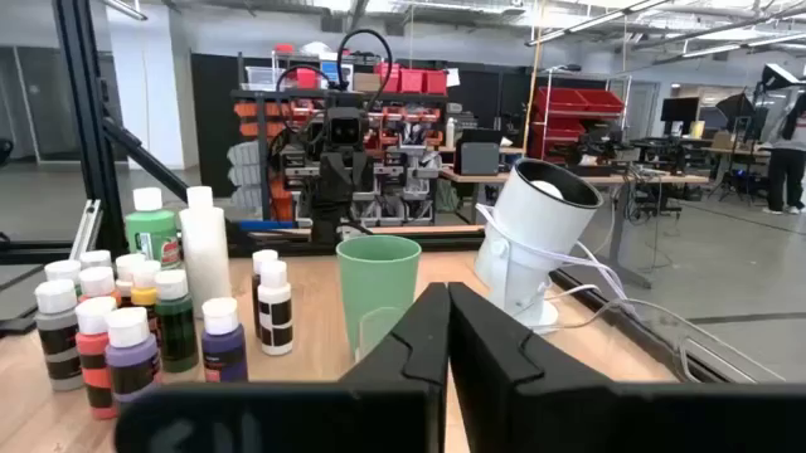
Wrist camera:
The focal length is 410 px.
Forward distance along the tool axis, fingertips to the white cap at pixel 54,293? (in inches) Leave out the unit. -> 8.6
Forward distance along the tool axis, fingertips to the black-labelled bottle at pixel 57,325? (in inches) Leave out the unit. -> 8.2
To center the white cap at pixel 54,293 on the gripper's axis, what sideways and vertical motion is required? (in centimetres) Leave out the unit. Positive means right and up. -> (-31.8, -12.2)
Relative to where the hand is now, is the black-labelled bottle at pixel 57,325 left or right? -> left
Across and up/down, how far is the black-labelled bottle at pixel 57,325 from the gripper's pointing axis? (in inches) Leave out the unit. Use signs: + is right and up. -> (-12.5, -5.9)
